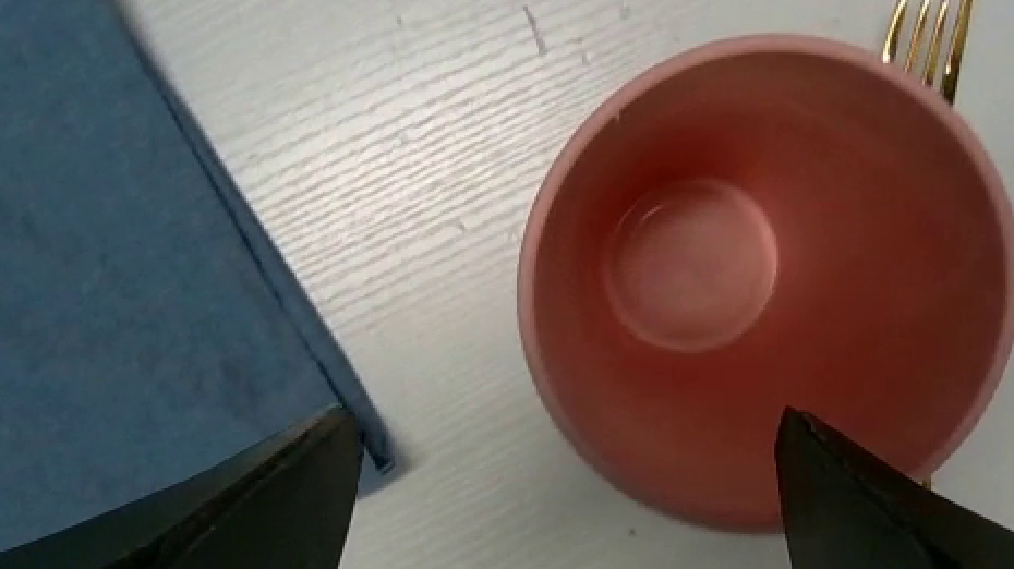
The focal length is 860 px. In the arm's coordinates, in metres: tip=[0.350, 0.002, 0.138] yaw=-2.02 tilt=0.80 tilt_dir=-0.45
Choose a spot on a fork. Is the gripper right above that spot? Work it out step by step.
Fork: pixel (962, 9)
Where the gripper would land: (566, 432)
Offset right in the image ≈ 0.117 m
Offset up in the image ≈ 0.107 m
Image right, in the arm's axes = (cos(yaw), sin(yaw)) = (cos(-2.02), sin(-2.02)) = (-0.434, -0.901)
Image up, in the arm's axes = (-sin(yaw), cos(yaw)) = (0.901, -0.434)
Move = offset right * image right + offset up * image up = 0.117 * (-0.434, -0.901) + 0.107 * (0.901, -0.434) = (0.046, -0.152) m
New position = tip + move = (0.350, 0.002) + (0.046, -0.152) = (0.396, -0.150) m
Distance to move = sqrt(0.046^2 + (-0.152)^2) = 0.159 m
Lined up (within 0.02 m)? 0.159 >= 0.02, so no
